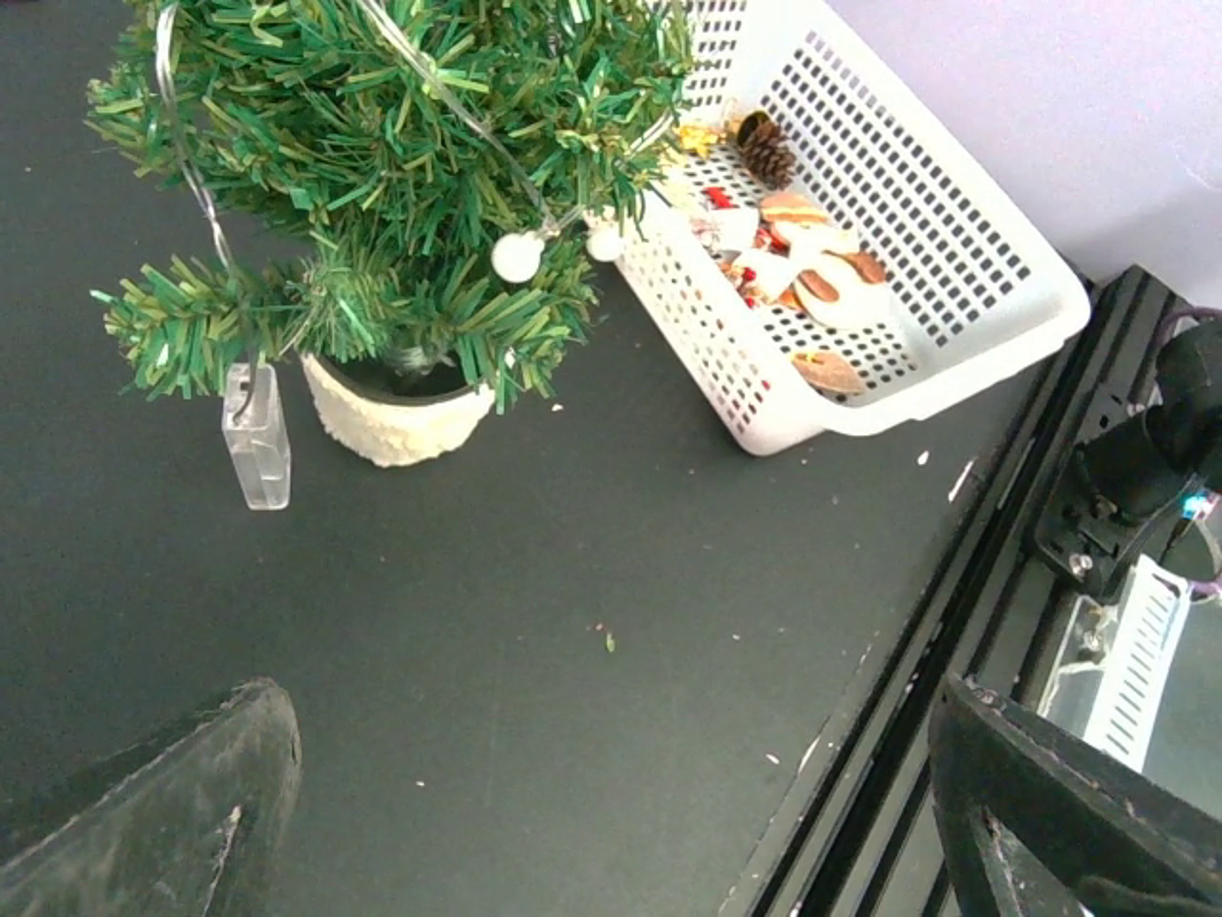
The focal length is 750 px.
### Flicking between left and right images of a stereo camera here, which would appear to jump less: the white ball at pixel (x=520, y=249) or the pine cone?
The pine cone.

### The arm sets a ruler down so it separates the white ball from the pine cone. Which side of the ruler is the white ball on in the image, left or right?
Left.

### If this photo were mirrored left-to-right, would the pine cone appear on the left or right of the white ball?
Left.

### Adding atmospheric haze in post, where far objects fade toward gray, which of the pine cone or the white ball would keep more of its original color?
The white ball.

